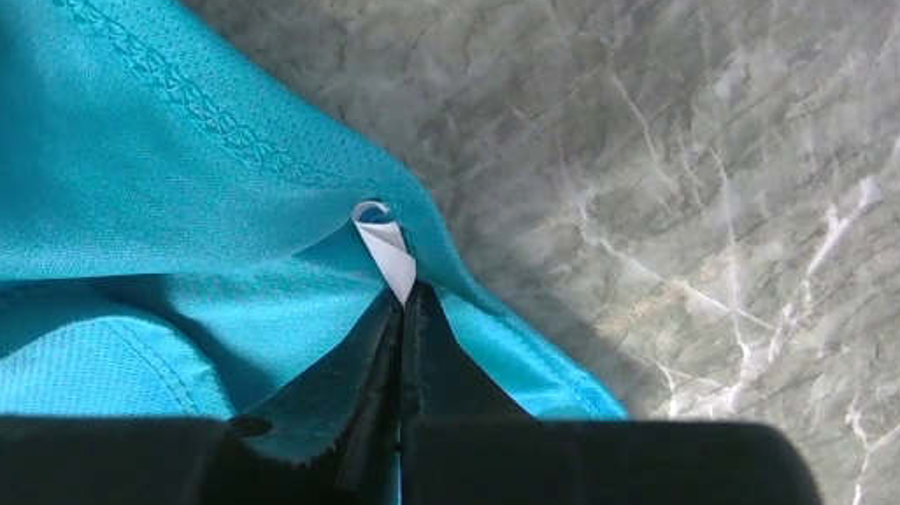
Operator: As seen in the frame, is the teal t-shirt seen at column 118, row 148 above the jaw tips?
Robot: yes
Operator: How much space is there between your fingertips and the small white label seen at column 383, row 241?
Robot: 24 mm
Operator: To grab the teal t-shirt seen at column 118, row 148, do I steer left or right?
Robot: left
